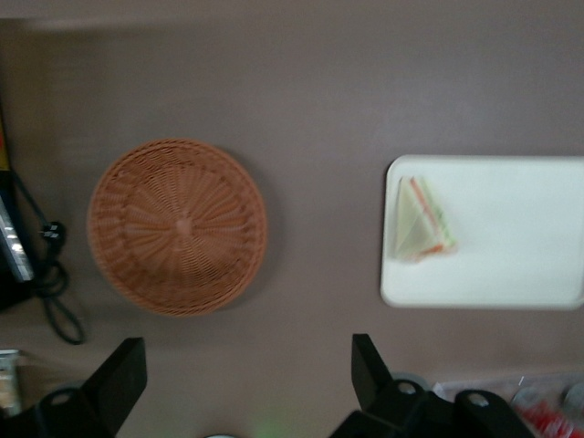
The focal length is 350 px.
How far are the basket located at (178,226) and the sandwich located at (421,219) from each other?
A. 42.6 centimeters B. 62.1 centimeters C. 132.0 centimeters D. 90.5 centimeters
A
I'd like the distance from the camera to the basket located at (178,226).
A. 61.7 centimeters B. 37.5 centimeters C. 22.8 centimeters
A
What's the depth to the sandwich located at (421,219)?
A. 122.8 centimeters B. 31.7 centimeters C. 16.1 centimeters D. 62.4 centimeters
D
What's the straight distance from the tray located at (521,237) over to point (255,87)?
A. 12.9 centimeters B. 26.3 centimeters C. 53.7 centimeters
C
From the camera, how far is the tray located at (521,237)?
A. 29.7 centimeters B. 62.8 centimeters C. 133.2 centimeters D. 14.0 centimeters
B
